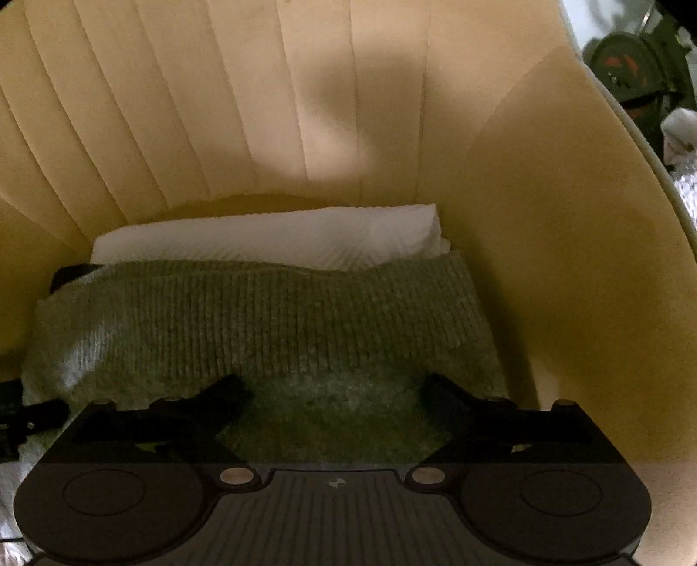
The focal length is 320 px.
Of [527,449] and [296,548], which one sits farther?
[527,449]

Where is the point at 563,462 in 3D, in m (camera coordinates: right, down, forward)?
(0.050, 0.034, 0.051)

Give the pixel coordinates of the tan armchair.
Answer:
[566, 261]

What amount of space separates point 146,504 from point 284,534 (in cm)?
2.5

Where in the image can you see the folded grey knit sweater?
(262, 322)

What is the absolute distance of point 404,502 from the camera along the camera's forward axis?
0.159 feet

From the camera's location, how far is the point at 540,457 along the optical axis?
0.055 meters

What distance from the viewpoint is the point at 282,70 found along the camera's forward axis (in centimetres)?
12.9

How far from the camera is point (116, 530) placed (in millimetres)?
34

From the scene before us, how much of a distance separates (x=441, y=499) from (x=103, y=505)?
0.061 m

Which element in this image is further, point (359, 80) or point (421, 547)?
point (359, 80)

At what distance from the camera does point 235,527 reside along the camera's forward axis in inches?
1.63

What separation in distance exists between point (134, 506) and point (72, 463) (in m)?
0.021

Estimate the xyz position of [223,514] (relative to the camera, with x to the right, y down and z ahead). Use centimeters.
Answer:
(-1.8, 3.5, 4.4)

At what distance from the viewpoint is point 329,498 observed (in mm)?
50

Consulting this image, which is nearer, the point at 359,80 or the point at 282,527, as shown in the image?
the point at 282,527

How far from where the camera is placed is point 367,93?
0.466ft

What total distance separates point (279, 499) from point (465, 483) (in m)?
0.034

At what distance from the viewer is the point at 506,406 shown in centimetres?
8.1

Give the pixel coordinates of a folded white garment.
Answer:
[270,240]
